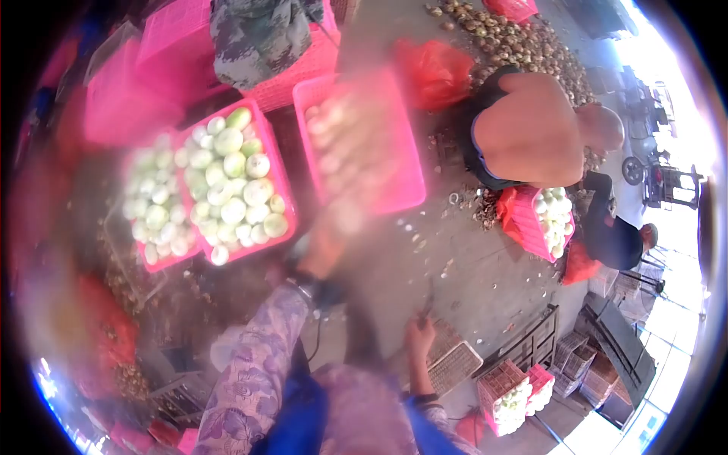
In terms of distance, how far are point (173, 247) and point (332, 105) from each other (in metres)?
0.83

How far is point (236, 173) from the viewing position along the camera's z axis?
647mm

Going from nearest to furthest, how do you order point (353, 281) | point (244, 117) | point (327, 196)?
1. point (244, 117)
2. point (327, 196)
3. point (353, 281)

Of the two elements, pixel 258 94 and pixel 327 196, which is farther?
pixel 327 196

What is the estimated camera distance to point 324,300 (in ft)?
3.93

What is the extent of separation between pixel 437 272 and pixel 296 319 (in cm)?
105.7

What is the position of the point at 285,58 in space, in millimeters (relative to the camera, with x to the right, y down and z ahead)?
(-204, -471, 478)

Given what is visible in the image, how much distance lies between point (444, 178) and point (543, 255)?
2.819ft

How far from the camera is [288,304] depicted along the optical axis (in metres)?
0.40

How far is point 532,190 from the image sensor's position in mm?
1034

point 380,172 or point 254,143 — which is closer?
point 254,143

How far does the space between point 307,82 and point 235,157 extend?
36.0 centimetres

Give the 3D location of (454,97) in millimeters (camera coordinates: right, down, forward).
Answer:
(491, -700, 994)

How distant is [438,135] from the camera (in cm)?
105.8

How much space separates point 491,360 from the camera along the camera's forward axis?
143.3cm

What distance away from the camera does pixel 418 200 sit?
3.712 ft

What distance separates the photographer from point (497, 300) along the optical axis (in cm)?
139.9

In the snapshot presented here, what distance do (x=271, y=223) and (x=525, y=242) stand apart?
4.851 ft

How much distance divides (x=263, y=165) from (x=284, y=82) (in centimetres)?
34.0

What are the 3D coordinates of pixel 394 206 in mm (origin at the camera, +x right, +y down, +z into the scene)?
(158, -119, 1080)

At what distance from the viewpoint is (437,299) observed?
4.425 ft

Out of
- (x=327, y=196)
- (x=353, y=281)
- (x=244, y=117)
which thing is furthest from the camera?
(x=353, y=281)

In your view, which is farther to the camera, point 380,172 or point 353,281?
point 353,281
